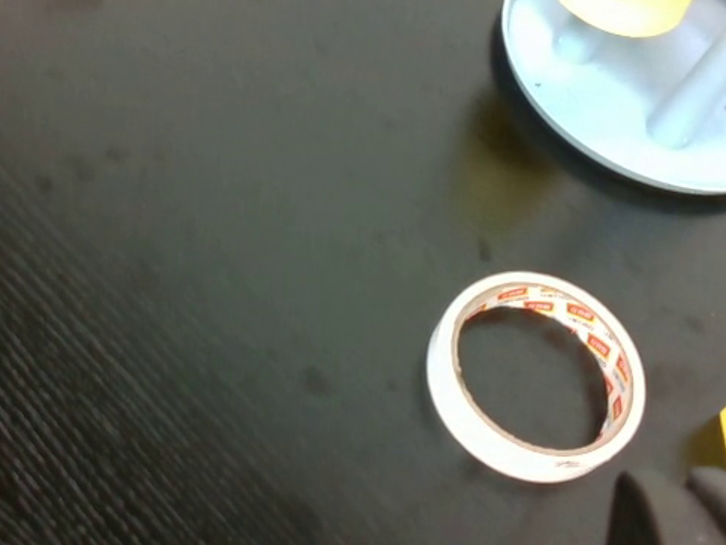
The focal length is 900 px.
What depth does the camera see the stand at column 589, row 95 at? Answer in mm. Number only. 486
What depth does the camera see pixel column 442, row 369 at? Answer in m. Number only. 0.369
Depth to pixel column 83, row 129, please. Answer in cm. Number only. 40.1
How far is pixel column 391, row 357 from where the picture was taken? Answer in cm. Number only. 38.4
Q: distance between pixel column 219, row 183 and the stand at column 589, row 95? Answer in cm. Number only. 20.7
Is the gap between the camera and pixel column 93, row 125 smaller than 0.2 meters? no
